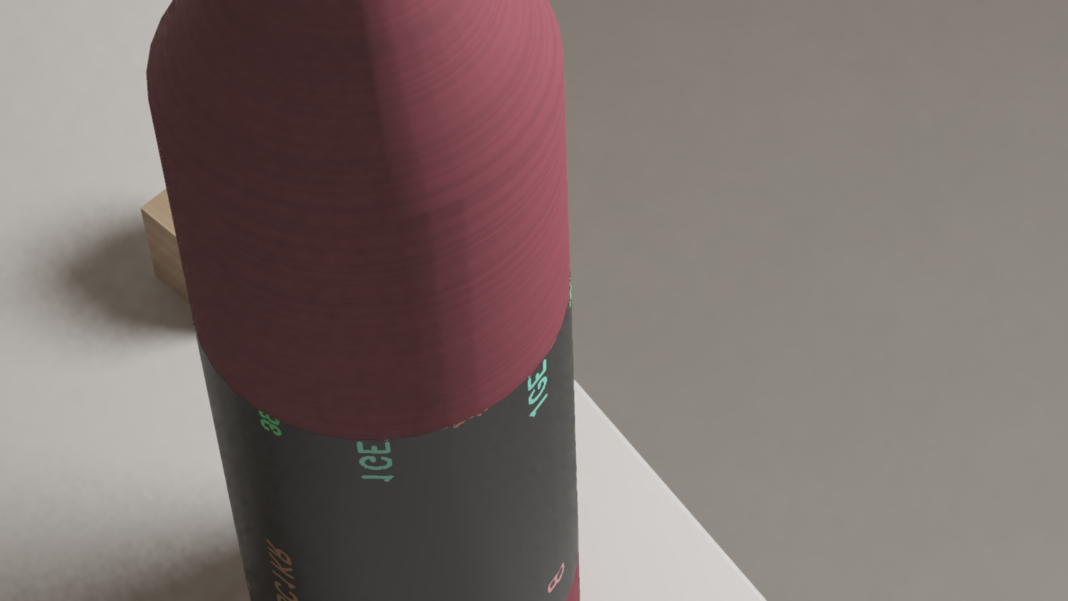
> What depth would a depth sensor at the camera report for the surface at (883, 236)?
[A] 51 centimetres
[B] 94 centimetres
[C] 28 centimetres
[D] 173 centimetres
[D] 173 centimetres
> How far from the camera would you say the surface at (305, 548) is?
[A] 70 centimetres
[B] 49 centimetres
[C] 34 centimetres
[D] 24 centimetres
[A] 70 centimetres
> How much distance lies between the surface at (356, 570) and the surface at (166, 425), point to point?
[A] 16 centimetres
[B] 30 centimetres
[A] 16 centimetres
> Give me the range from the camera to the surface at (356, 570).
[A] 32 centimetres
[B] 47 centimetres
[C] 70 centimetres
[C] 70 centimetres
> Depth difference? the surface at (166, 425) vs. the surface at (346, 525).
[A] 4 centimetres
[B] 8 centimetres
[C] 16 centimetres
[C] 16 centimetres
